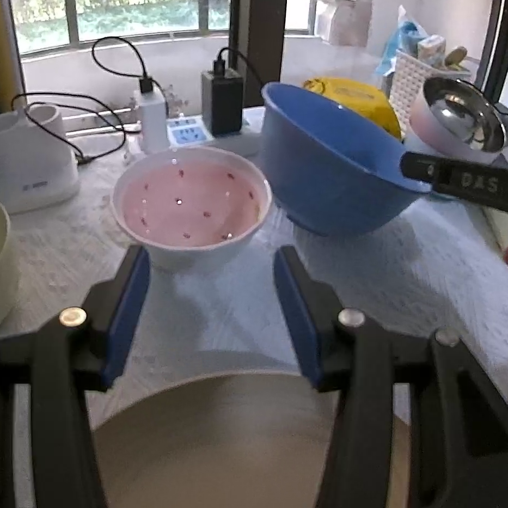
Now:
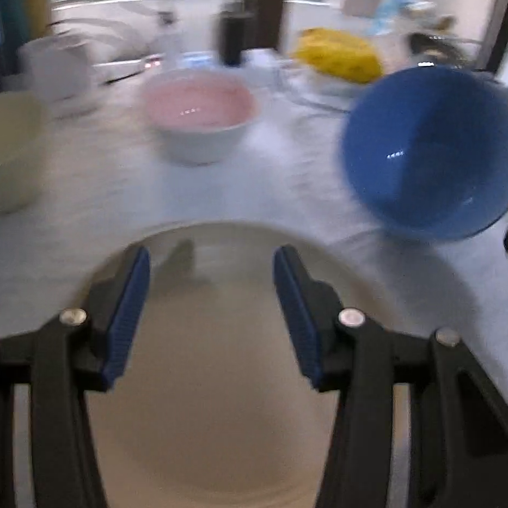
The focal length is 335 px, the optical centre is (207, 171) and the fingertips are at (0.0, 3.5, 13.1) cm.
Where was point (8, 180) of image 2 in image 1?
out of view
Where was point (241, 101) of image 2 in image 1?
[242, 189]
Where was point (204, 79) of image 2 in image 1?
[196, 163]
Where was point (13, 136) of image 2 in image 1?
out of view
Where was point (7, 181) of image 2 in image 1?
out of view
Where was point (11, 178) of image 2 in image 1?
out of view
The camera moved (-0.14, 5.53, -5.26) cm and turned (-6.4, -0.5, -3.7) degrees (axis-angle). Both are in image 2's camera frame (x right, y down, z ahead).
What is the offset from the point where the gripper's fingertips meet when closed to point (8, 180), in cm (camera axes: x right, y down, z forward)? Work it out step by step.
Match in image 1: out of view, so can't triangulate
Depth by eye ≈ 21.8 cm
Right of the camera ≈ -14.9 cm
Down from the camera ≈ 0.6 cm
From the fingertips = (right, down, depth) − fingertips = (-14.9, 0.6, 21.8) − (0.0, 3.5, 13.1) = (-14.9, -2.9, 8.7) cm
Would the fingertips close on that exact spot? no
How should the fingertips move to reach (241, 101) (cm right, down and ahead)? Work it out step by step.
Match in image 1: (242, 189)
Lens distortion: small
Without the rotation = (242, 189) rotated by (6.4, 0.5, 3.7) degrees = (245, 154)
Disparity in y = 154 − 101 = 53 px
Pixels from centre = 154 − 171 = -17 px
Depth = (focal length × move down − pixels from centre × move ahead) ÷ disparity = (335 × 5.53 − (-17) × (-5.26)) ÷ 53 = (1852.55 − 89.42) ÷ 53 = 1763.13 ÷ 53 = 33.3 cm
Right of the camera ≈ 3.4 cm
Down from the camera ≈ -7.2 cm
From the fingertips = (right, down, depth) − fingertips = (3.4, -7.2, 33.3) − (0.0, 3.5, 13.1) = (3.4, -10.7, 20.2) cm
Would the fingertips close on that exact spot? no
